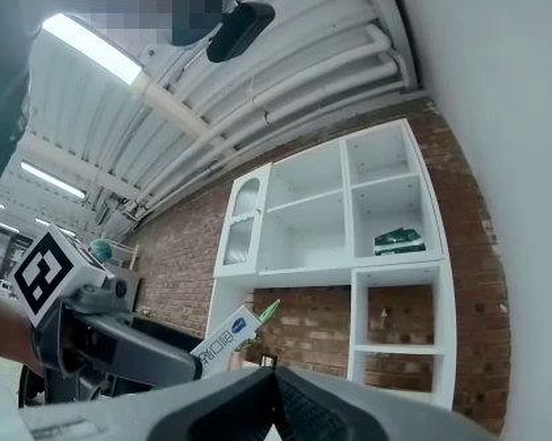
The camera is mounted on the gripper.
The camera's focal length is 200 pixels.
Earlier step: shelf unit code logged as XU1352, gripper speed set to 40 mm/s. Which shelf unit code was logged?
XU1352
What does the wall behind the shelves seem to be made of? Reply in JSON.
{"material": "brick"}
Report the depth value at point column 388, row 117.
The camera is 1.35m from point column 388, row 117.
depth check: point column 293, row 229 vs the box located at column 233, row 334, which is farther
Point column 293, row 229 is the more distant one.
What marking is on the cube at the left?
It has a black-and-white square pattern like a fiducial marker.
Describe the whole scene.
A white shelving unit, mostly empty, stands against a wall in a large indoor space with pipes and long lights on the ceiling. A green and white package sits on one of its shelves. Gripper parts and a cube with a black-and-white marker are in the foreground.
Taking depth into account, what's the distance between the box located at column 233, row 334 and point column 262, row 105?
1.73m or so.
